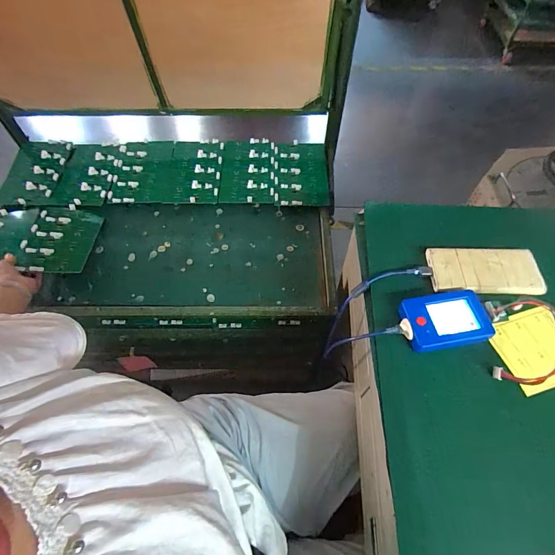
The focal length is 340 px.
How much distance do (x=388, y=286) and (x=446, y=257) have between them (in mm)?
97

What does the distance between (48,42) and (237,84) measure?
0.41 metres

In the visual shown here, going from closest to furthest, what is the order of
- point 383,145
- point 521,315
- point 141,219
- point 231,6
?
point 521,315, point 231,6, point 141,219, point 383,145

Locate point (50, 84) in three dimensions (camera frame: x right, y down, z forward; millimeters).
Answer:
(-547, -466, 824)

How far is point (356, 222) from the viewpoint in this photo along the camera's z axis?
1.904 ft

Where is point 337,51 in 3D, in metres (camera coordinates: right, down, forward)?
(0.131, -0.492, 0.744)

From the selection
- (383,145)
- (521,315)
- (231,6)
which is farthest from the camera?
(383,145)

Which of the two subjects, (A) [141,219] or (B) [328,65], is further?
(A) [141,219]

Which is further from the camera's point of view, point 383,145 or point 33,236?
point 383,145

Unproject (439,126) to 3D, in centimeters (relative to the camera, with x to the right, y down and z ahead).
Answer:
(94.5, -88.4, 199.8)

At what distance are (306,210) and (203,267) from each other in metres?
0.29

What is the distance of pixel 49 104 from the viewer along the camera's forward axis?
87.3cm

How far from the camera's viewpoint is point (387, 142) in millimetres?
2014

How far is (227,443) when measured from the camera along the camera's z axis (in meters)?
0.52

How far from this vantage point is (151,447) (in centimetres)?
27.1

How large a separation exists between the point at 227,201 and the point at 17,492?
28.95 inches

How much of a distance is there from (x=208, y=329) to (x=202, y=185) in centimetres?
36.6

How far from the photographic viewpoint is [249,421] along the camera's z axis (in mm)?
550

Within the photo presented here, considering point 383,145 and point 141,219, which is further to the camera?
point 383,145

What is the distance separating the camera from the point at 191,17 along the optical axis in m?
0.69

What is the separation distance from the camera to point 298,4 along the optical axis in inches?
25.49

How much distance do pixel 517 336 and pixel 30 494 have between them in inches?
20.66

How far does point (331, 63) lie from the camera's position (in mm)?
769
